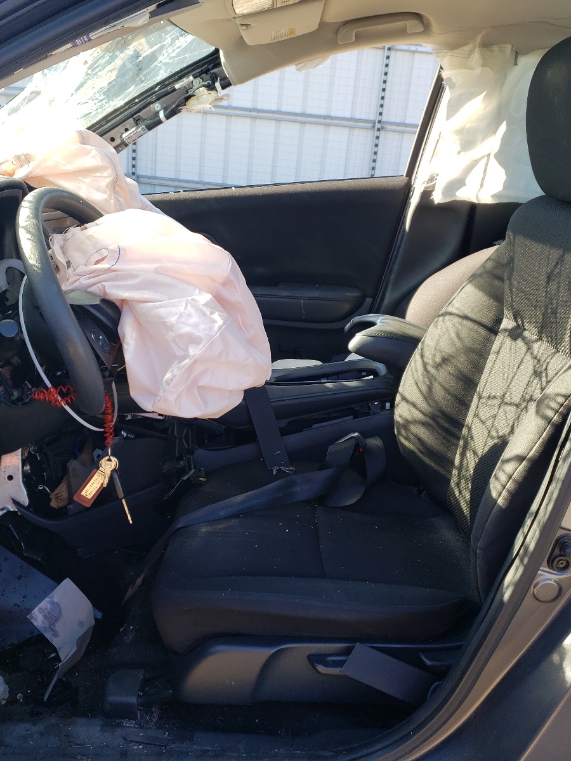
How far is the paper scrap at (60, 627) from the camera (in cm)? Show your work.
Edges: (67, 578), (46, 698)
Real size: about 18.9 cm
Size in pixels = sqrt((67 - 46)^2 + (698 - 578)^2) = 122 px
Focal length: about 760 px
Depth = focal length * real size / size in pixels = 760 * 18.9 / 122 = 117.7 cm
